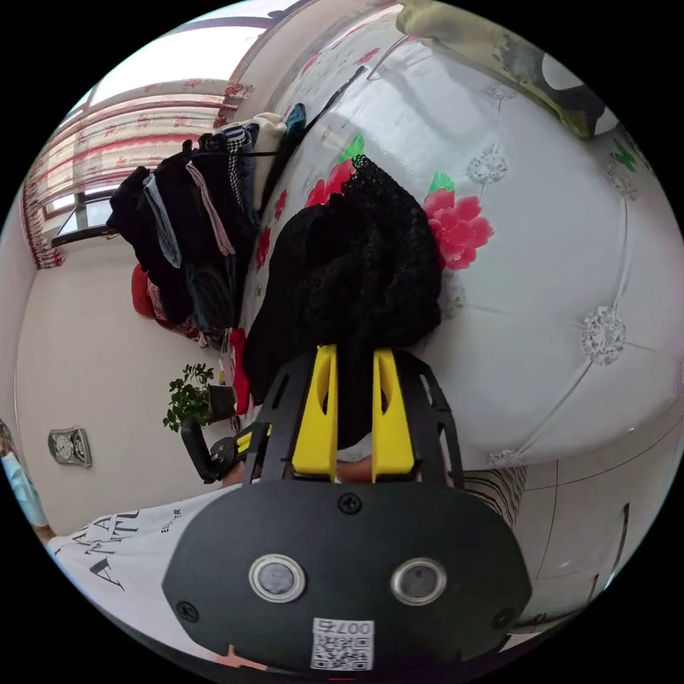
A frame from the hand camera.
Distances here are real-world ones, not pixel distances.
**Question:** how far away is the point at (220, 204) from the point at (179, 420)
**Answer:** approximately 108.1 cm

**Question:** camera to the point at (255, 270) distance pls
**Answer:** approximately 59.9 cm

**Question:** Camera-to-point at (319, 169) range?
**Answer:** approximately 26.7 cm

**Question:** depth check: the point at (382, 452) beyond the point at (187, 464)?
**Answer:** no

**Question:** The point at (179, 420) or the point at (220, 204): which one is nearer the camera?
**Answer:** the point at (220, 204)

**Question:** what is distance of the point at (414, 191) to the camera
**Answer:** approximately 14.2 cm

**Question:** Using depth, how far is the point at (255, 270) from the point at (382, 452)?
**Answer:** approximately 68.1 cm

